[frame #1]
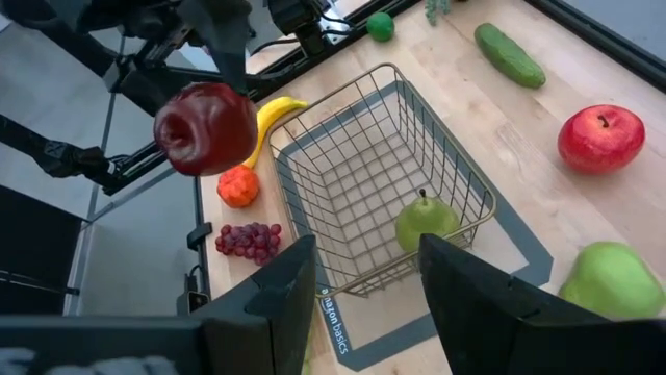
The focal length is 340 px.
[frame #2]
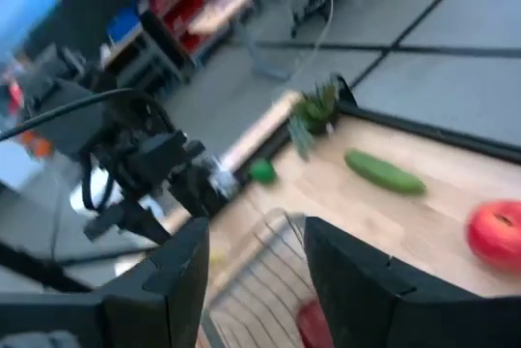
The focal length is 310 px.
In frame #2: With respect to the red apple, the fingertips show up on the left side of the frame.
